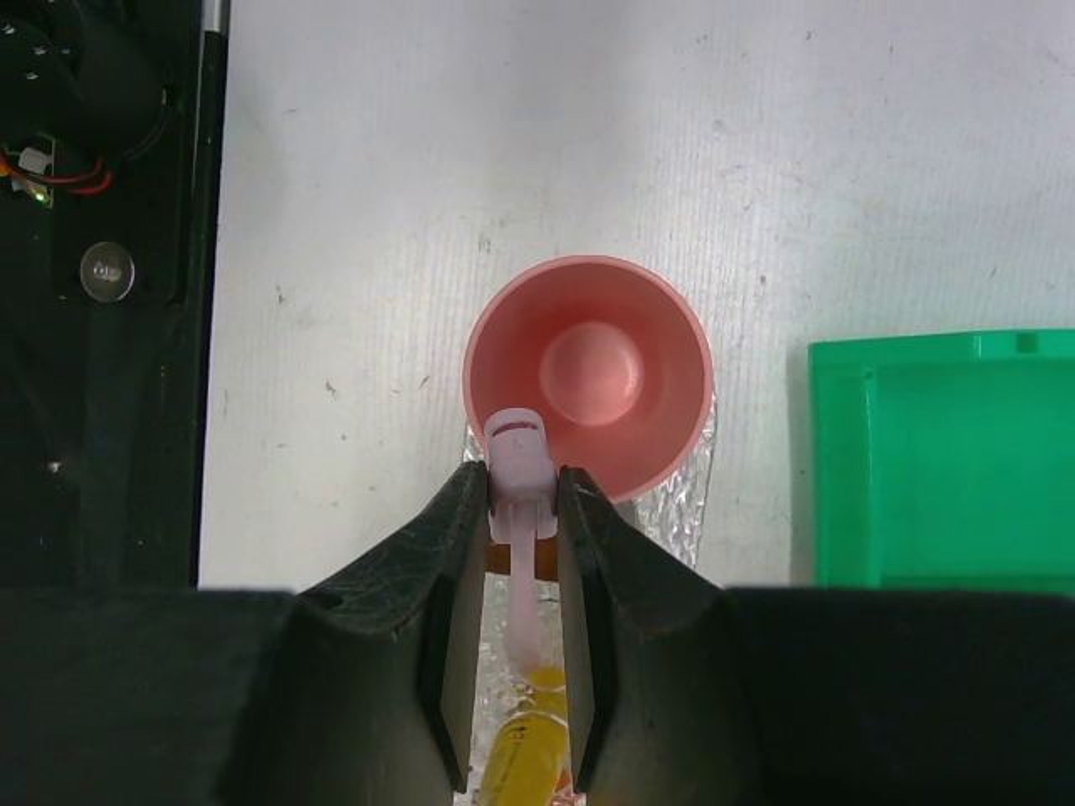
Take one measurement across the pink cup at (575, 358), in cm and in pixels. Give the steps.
Actual span ~ 7.6 cm
Edges: (483, 313), (705, 422)
Apparent span = sqrt((705 - 483)**2 + (422 - 313)**2) = 247 px
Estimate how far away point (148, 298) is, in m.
0.331
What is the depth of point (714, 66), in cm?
30.0
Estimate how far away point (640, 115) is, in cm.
30.6
